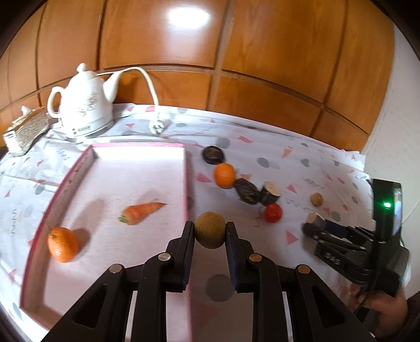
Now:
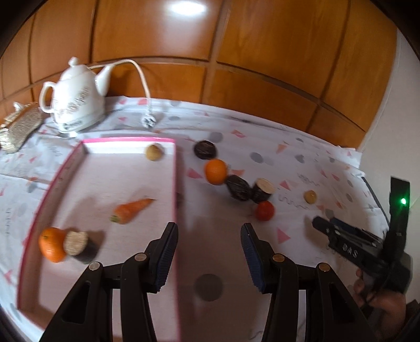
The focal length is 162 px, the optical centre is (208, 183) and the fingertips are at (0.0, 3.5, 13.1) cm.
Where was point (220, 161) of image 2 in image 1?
[229, 166]
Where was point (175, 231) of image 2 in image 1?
[193, 231]
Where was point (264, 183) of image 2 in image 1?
[272, 186]
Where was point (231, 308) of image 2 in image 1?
[241, 309]
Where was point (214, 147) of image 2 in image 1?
[221, 152]
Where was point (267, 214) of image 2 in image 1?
[275, 216]
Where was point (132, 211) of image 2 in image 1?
[141, 213]
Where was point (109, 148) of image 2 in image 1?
[118, 152]
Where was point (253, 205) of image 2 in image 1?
[261, 208]
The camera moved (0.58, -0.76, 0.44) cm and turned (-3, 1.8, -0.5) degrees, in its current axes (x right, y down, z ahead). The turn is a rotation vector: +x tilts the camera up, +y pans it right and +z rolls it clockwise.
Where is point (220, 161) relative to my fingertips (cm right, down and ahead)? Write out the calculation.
Same point in image 1: (229, 166)
Lens distortion: small
With the camera's turn undone = (229, 166) rotated by (3, -1.8, 0.5) degrees = (224, 158)
Shift in x = 224 - 220 = 4 px, too small to triangulate
Depth ≈ 24.2 cm
Right of the camera = (x - centre x) · depth / focal length = (220 - 208) · 24.2 / 162 = 1.8 cm
Down from the camera = (y - centre y) · depth / focal length = (161 - 183) · 24.2 / 162 = -3.3 cm
Offset = (right, down, depth) - fingertips = (1.8, -3.3, 24.2) - (0.0, 3.5, 13.1) = (1.8, -6.8, 11.1) cm
If I closed now, would that point be between the fingertips? no
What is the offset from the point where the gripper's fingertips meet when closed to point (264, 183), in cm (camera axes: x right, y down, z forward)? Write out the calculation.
Same point in image 1: (272, 186)
Lens distortion: small
With the camera's turn undone = (272, 186) rotated by (3, -1.8, 0.5) degrees = (266, 178)
Shift in y = 178 - 183 = -5 px, too small to triangulate
Depth ≈ 24.9 cm
Right of the camera ≈ 9.1 cm
Down from the camera ≈ -0.1 cm
Offset = (right, down, depth) - fingertips = (9.1, -0.1, 24.9) - (0.0, 3.5, 13.1) = (9.1, -3.6, 11.8) cm
If I closed now, would that point be between the fingertips? no
